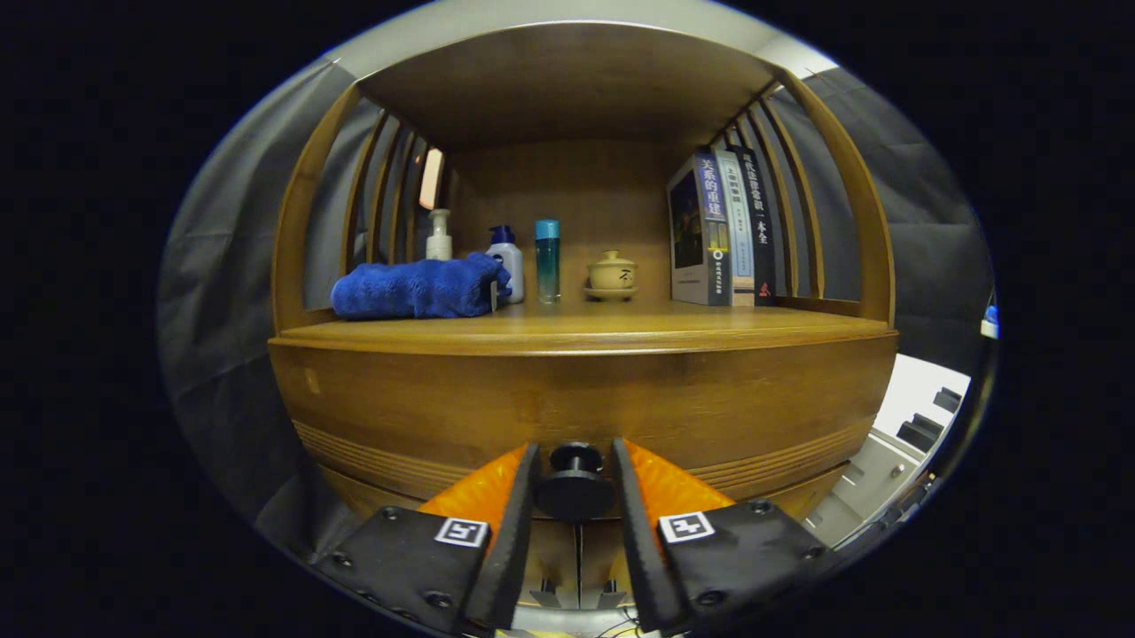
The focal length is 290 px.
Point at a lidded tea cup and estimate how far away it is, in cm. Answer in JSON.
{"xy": [612, 273], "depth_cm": 43.5}
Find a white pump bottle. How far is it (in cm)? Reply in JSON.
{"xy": [438, 234], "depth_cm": 43.7}
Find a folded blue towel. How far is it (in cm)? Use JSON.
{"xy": [417, 288], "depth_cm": 23.7}
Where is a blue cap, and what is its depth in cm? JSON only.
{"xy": [502, 234], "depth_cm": 45.0}
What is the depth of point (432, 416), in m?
0.154
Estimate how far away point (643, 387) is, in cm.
14.5
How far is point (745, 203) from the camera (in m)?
0.304
